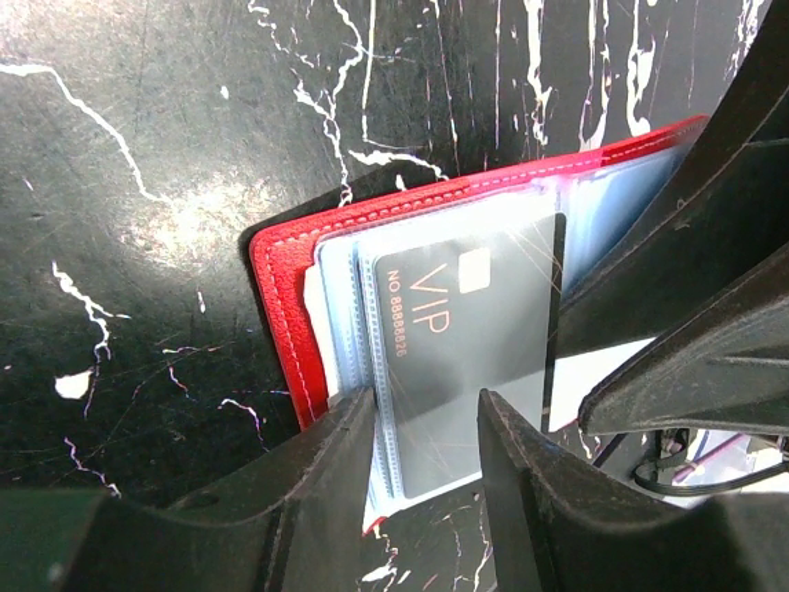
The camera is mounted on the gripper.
Sideways distance, fingertips to the dark VIP card at (470, 303) in metres? -> 0.013 to the right
Along the approach vector, what's the offset from the TCP to the dark VIP card at (470, 303) in metres? Leave out the unit. -> 0.018
